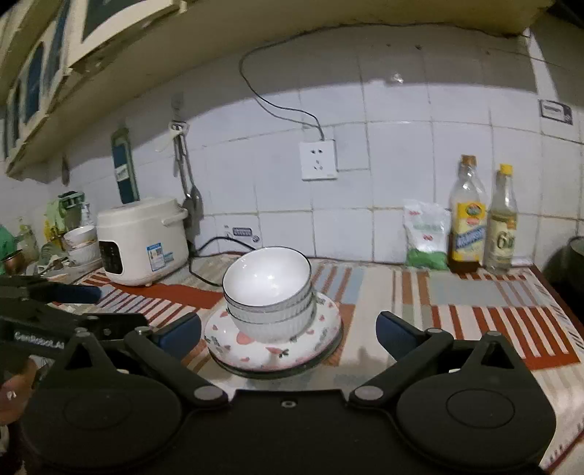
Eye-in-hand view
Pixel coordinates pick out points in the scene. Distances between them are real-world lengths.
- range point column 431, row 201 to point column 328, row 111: 31.3 cm.
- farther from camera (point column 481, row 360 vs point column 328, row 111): Point column 328, row 111.
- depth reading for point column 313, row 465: 3.7 cm.
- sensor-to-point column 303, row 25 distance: 45.4 cm.
